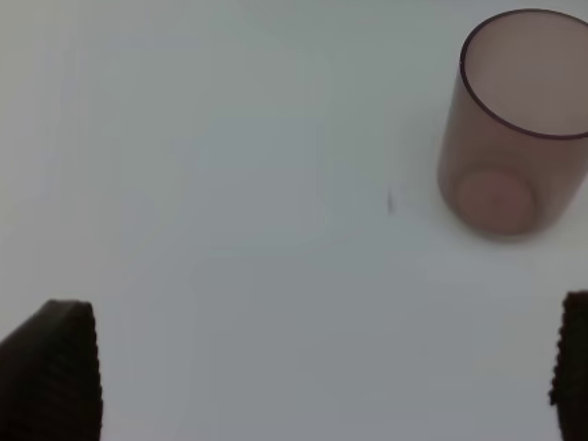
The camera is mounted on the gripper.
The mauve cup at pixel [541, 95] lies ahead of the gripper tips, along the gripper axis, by 24.9 cm.
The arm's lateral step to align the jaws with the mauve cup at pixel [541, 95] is 10.5 cm right.
